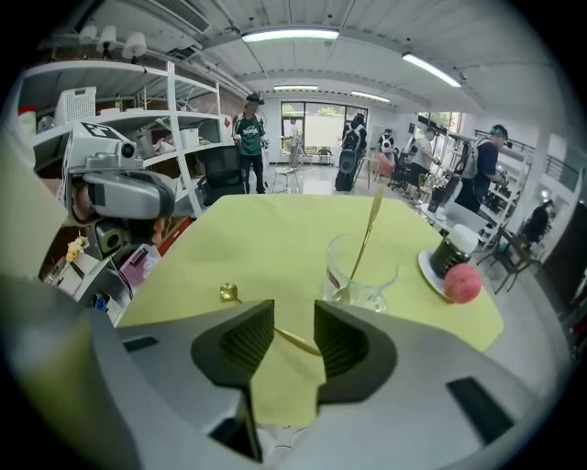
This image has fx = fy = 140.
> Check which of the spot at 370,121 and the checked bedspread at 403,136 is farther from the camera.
I can't see the checked bedspread here.
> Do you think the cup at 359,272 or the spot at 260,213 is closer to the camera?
For the cup at 359,272 versus the spot at 260,213, closer to the camera is the cup at 359,272.
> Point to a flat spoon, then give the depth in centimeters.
291,338, 15 centimetres
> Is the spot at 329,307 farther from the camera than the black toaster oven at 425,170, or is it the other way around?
I'd need a view that shows the black toaster oven, and this one doesn't.
